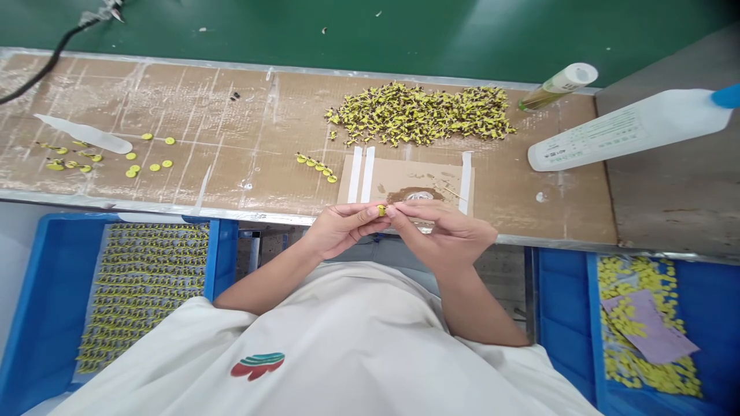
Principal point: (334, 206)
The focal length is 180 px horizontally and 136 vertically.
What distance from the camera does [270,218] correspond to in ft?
1.088

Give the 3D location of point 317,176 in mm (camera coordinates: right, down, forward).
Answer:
(-32, -76, 342)

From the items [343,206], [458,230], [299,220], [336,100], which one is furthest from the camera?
[336,100]

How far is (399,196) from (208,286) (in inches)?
19.67

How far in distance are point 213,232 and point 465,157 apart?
1.916ft

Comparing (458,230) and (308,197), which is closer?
(458,230)

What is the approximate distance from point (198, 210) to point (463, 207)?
1.579 ft

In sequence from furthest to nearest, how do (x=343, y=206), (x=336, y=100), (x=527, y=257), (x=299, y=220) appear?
1. (x=527, y=257)
2. (x=336, y=100)
3. (x=299, y=220)
4. (x=343, y=206)

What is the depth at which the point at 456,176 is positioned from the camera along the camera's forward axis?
1.094 feet

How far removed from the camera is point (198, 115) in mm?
359

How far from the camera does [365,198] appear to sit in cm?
32.8

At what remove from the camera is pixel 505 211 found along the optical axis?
1.067 feet

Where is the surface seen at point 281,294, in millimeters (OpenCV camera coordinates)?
(-81, 174, 272)

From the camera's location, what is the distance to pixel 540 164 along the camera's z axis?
1.062 ft

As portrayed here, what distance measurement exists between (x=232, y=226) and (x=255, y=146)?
0.326 meters

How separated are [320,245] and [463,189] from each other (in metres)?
0.291

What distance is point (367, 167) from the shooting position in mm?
338

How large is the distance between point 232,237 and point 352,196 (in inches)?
16.40

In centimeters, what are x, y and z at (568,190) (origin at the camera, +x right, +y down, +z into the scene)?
(43.6, -4.0, 33.6)

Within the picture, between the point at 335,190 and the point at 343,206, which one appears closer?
the point at 343,206

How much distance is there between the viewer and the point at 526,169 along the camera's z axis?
340mm

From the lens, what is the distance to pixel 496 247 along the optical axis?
1070 mm

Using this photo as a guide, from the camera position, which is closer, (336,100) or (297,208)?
(297,208)
